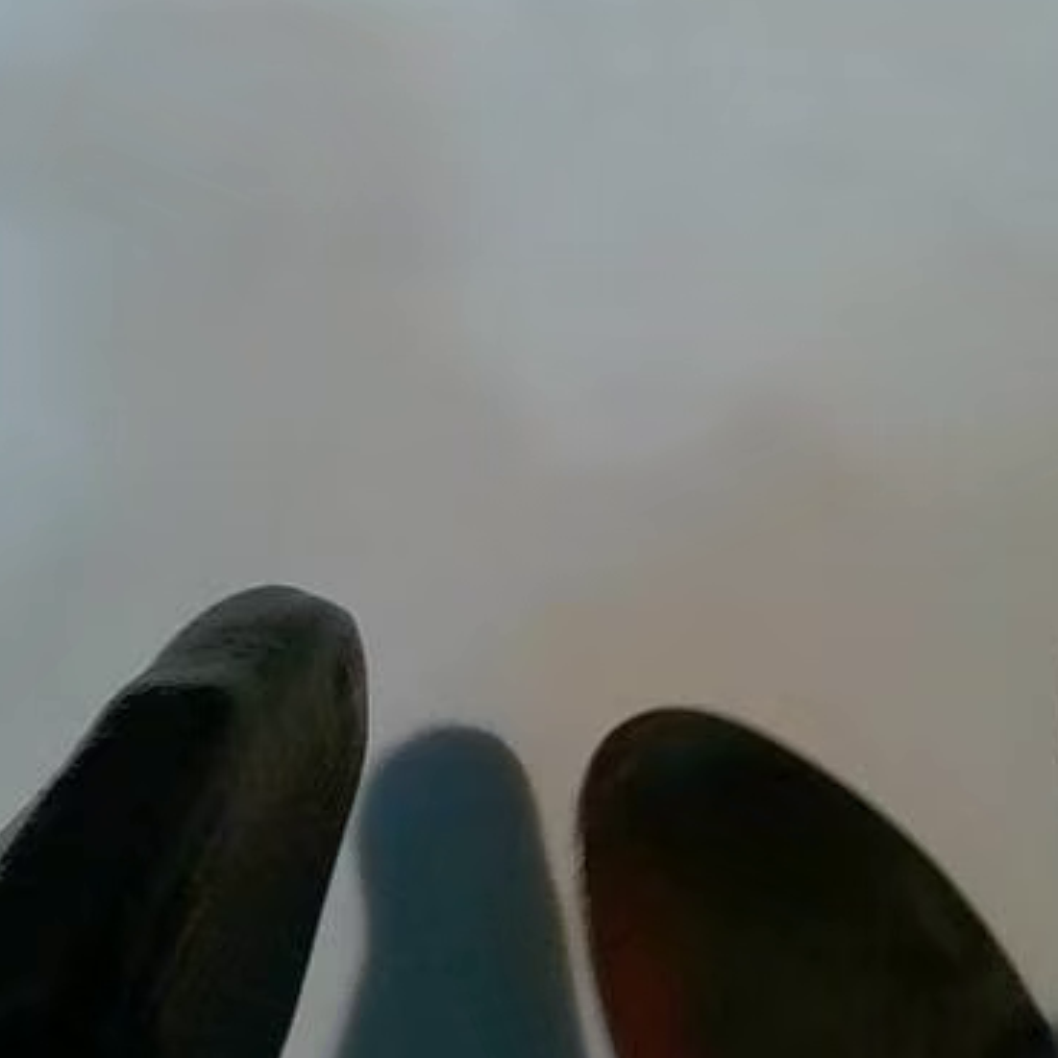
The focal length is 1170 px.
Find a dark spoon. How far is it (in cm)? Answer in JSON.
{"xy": [825, 1004], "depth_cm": 10.3}
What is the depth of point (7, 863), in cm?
6.3
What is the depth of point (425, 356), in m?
0.161
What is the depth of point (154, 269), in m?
0.162
